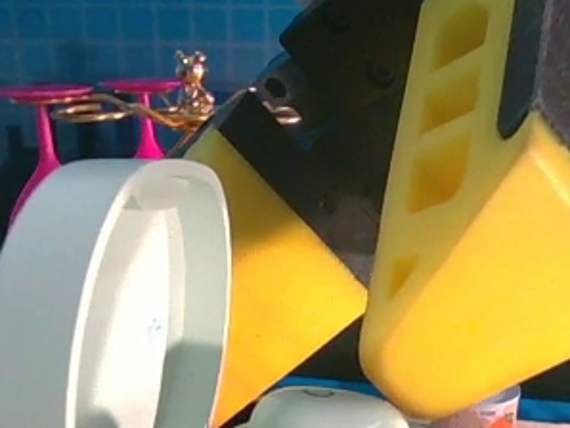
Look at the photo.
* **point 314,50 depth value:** 16.6 cm
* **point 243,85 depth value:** 75.0 cm
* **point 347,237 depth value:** 18.3 cm
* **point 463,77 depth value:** 10.5 cm
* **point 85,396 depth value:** 7.1 cm
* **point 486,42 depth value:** 10.3 cm
